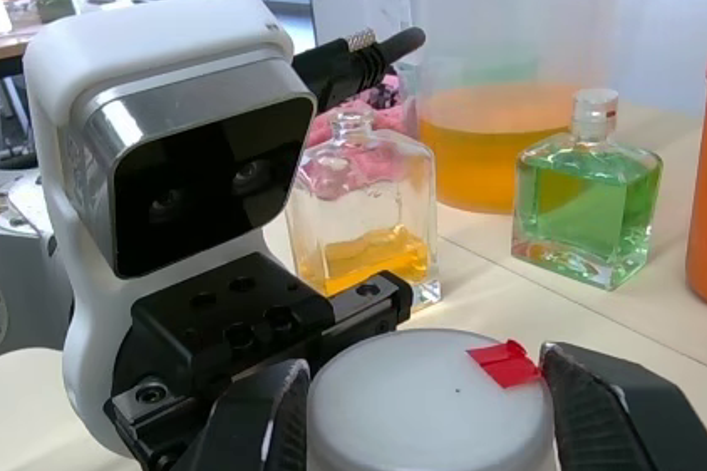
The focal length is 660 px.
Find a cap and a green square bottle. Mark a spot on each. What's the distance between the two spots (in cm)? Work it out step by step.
Cap: pixel (429, 414), depth ~ 9.5 cm
Green square bottle: pixel (588, 205), depth ~ 44.1 cm
Gap across the image ~ 17.2 cm
Depth gap = 44.1 - 9.5 = 34.6 cm
Straight-line distance = sqrt(gap across the image**2 + depth gap**2) = sqrt(17.2**2 + 34.6**2) = 38.6 cm
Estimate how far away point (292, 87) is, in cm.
11.6
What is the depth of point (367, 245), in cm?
42.0
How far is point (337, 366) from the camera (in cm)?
11.3
